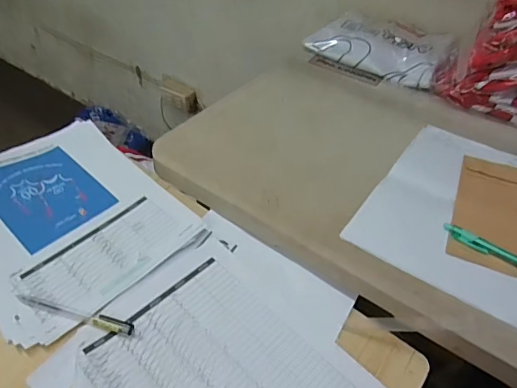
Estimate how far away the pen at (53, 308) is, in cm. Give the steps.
Edge pixels: (18, 297), (133, 331)
Real size across the line of sight: about 12.6 cm
Apparent size = sqrt((133 - 18)^2 + (331 - 297)^2) = 120 px
Focal length: about 440 px
Depth = focal length * real size / apparent size = 440 * 12.6 / 120 = 46.2 cm
